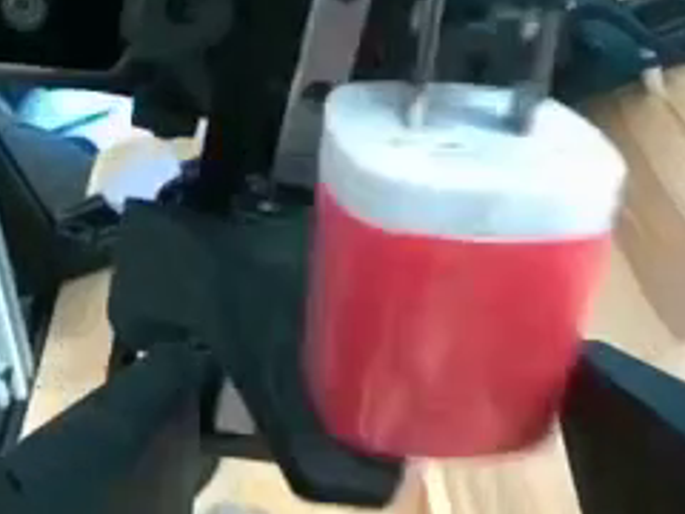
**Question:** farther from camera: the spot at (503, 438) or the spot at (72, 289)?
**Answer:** The spot at (72, 289).

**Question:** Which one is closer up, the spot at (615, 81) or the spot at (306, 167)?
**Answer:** The spot at (306, 167).

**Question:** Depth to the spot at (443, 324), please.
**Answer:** 94 mm.

